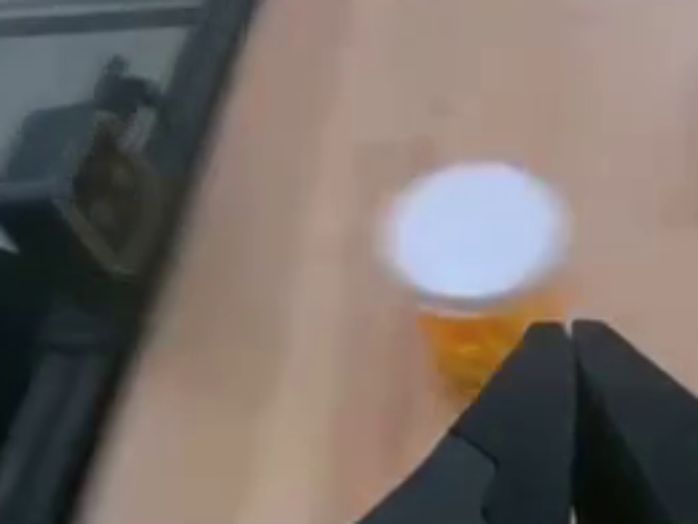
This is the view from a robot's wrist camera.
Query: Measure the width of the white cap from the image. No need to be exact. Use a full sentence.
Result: Width-wise, the white cap comes in at 2 inches.
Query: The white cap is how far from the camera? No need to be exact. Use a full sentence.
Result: The distance from the camera to the white cap comes out to 9 inches.
